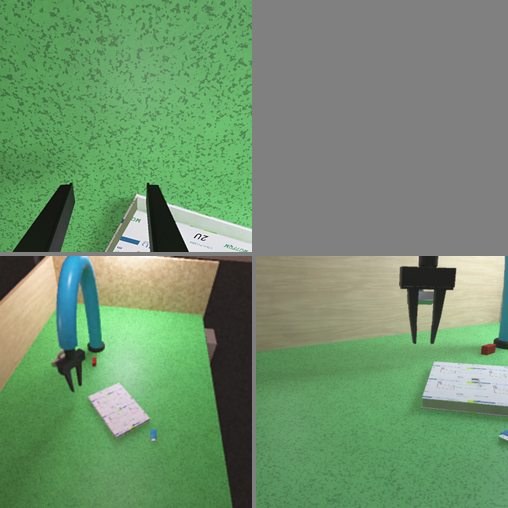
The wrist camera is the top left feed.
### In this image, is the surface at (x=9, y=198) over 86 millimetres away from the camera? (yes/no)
yes

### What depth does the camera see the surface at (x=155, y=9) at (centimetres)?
11.4

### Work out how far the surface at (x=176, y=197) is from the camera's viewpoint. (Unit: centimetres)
17.4

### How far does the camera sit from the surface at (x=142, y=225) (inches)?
6.5

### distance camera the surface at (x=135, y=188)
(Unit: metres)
0.172

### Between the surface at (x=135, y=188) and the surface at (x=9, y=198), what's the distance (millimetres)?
102

